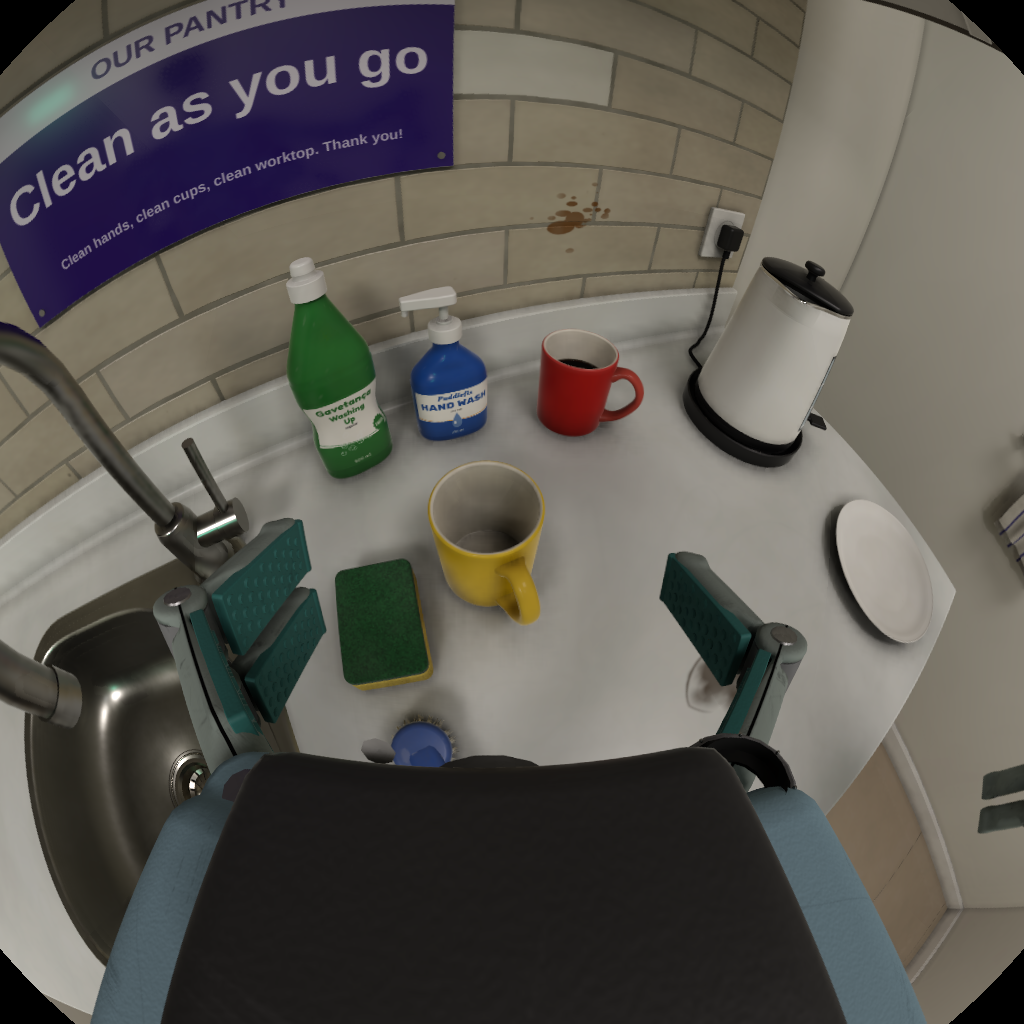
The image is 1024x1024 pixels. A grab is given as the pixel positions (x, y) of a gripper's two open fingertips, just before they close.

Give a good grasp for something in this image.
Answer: [[423, 542], [548, 550]]

